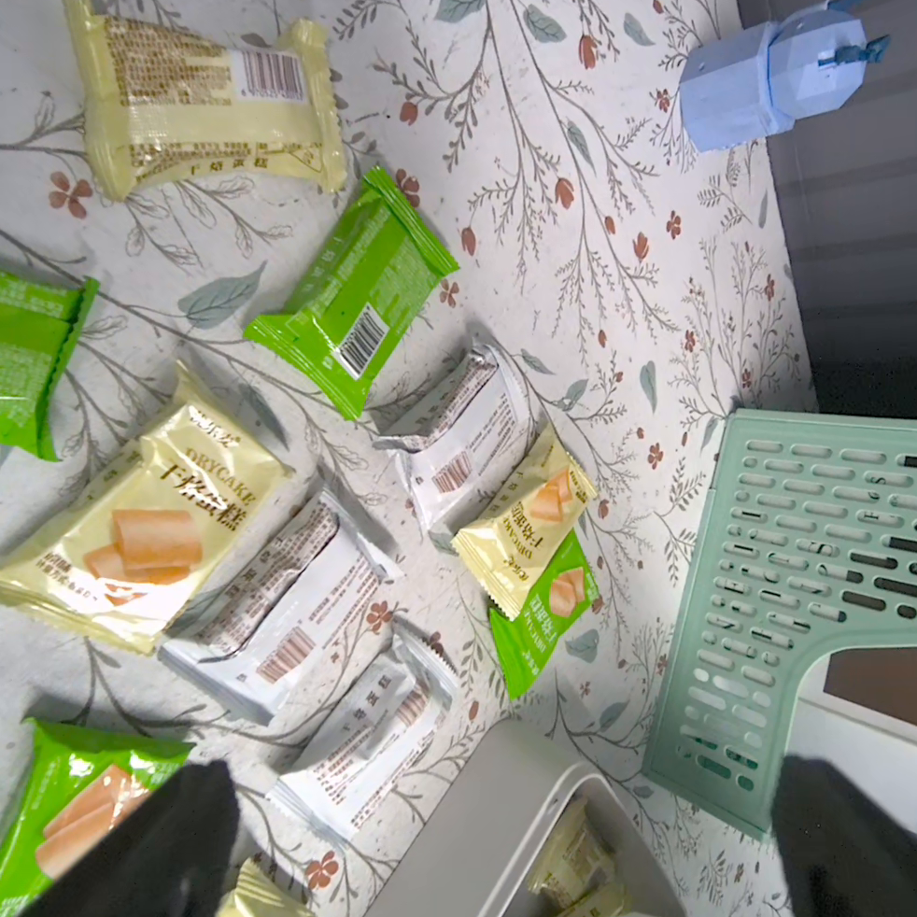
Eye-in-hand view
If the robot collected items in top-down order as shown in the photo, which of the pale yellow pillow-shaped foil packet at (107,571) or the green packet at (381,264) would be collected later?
the pale yellow pillow-shaped foil packet
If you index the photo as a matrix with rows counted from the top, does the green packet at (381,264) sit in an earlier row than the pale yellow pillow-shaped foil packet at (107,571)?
yes
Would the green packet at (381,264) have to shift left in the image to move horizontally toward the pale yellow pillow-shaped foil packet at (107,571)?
yes
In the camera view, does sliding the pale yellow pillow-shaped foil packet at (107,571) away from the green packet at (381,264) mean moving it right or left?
left
